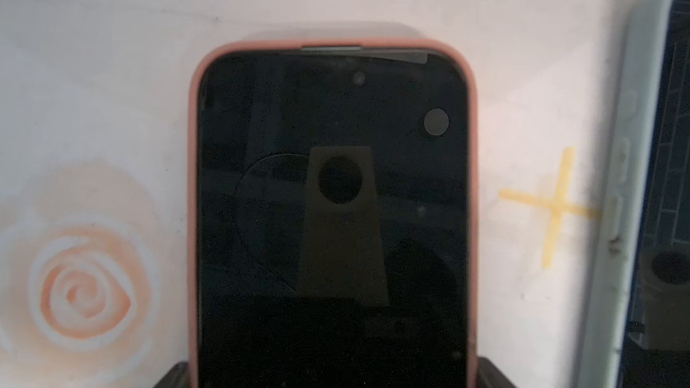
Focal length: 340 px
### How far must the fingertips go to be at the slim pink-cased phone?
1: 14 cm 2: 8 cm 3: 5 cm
2

